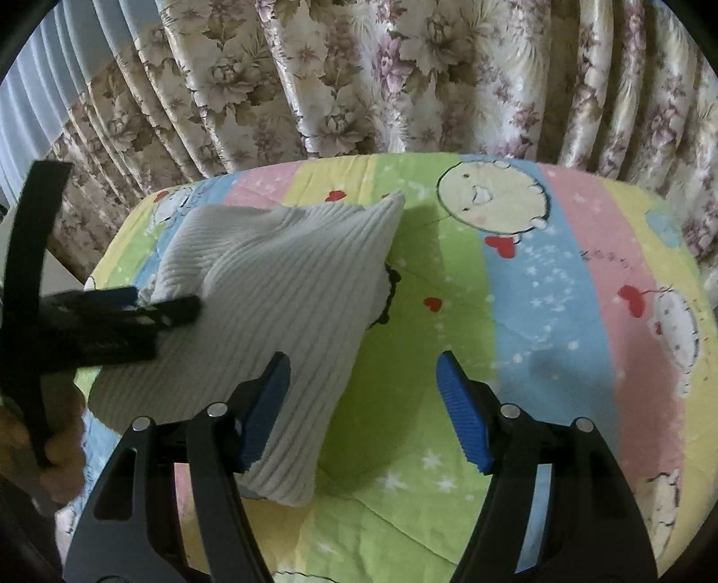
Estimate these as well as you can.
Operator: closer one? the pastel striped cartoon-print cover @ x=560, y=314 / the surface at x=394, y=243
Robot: Measured from the camera, the closer of the pastel striped cartoon-print cover @ x=560, y=314 and the surface at x=394, y=243 is the pastel striped cartoon-print cover @ x=560, y=314.
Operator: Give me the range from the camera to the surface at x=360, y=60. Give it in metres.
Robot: From the viewpoint of this photo, the surface at x=360, y=60 is 0.42 metres away.
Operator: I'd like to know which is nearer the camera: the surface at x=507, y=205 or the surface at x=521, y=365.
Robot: Measured from the camera, the closer of the surface at x=507, y=205 and the surface at x=521, y=365 is the surface at x=521, y=365.
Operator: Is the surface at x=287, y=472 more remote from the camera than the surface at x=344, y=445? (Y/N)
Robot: N
